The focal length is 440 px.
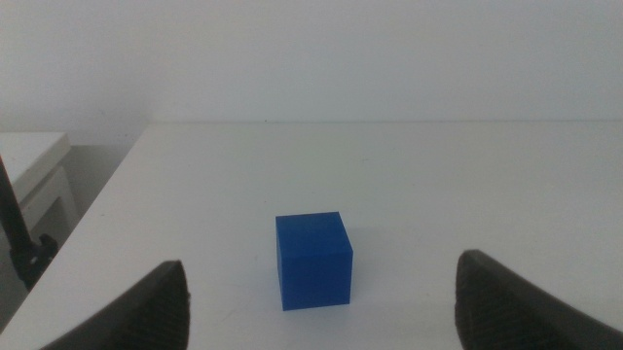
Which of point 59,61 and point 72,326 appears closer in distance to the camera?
point 72,326

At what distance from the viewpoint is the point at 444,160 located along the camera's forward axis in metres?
0.543

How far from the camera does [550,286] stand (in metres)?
0.351

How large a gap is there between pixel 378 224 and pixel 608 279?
19.2 cm

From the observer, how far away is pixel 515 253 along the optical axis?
0.387 m

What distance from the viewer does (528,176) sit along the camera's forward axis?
508 mm

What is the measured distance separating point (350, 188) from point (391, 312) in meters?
0.182

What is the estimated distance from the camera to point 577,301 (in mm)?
335

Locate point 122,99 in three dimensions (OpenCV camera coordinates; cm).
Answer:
(-26.4, -10.6, 61.9)

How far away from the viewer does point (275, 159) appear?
54.7 cm

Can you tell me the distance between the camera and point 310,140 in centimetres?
59.9

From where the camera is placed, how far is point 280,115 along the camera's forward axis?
635 mm

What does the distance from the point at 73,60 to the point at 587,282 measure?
634 millimetres

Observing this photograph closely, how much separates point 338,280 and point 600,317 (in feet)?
0.630

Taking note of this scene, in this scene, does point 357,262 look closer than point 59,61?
Yes

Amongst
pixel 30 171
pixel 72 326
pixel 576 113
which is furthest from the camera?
pixel 576 113

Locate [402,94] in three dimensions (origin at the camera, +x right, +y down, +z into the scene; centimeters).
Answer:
(12.9, -11.4, 62.4)
